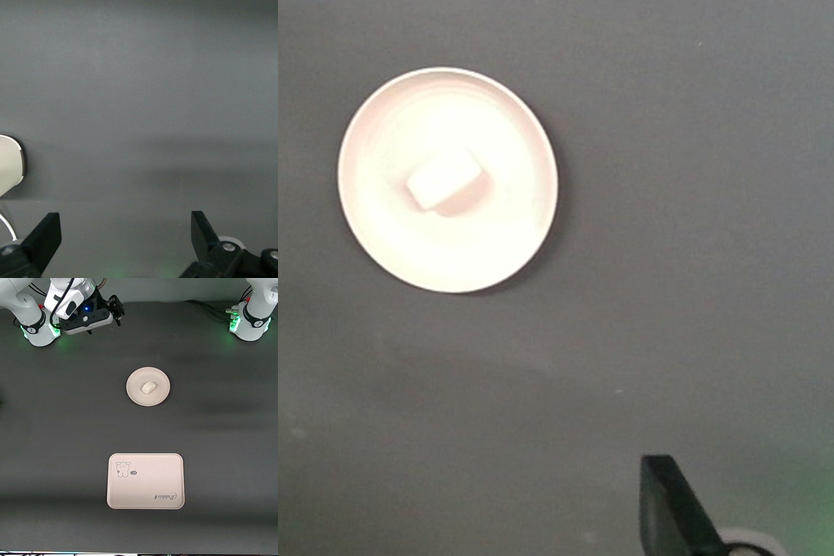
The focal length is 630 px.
I'd like to know which is nearer the camera: the surface at (x=459, y=72) or the surface at (x=583, y=483).
Going with the surface at (x=459, y=72).

Give me the range from the camera to the plate located at (x=446, y=202).
56.0 cm from the camera.

please estimate depth for the surface at (x=342, y=181)
Roughly 54.4 cm.

Camera-to-surface at (x=386, y=75) range?
54.2 cm from the camera.

